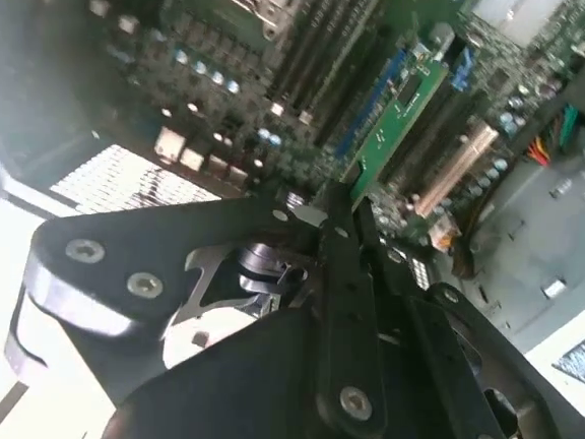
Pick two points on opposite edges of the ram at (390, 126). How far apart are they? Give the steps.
True size ≈ 5.3 cm
Opposite edges: (352, 184), (434, 62)
Apparent size = √((434 − 352)² + (184 − 62)²) = 147 px
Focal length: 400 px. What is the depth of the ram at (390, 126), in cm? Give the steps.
Depth = focal length × true size ÷ apparent size = 400 × 5.3 ÷ 147 = 14.4 cm
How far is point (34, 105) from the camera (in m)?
0.242
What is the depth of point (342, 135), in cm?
31.8
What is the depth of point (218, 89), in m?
0.307
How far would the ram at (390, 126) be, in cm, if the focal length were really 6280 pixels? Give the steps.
Depth = focal length × true size ÷ apparent size = 6280 × 5.3 ÷ 147 = 226.4 cm
